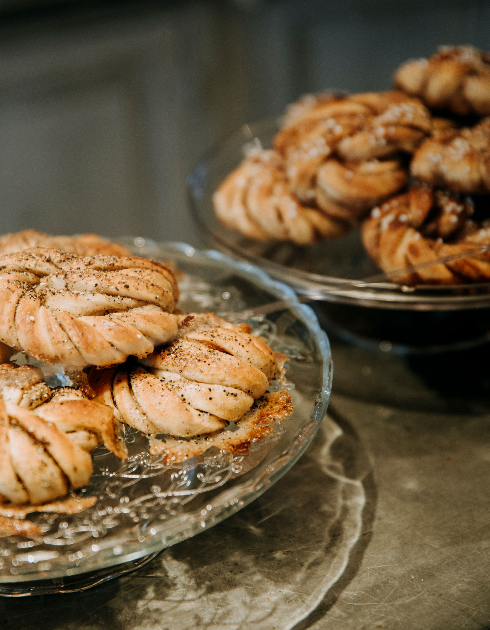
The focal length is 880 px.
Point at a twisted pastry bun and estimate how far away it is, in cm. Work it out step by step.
Location: (191, 381)
Opposite edges: (98, 400), (281, 356)
Size in pixels = sqrt((281 - 98)^2 + (400 - 356)^2) = 188 px
True size ≈ 10.0 cm
Depth = focal length * true size / size in pixels = 880 * 10.0 / 188 = 46.8 cm
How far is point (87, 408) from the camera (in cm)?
44.7
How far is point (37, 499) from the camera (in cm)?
43.2
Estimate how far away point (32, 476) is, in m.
0.425
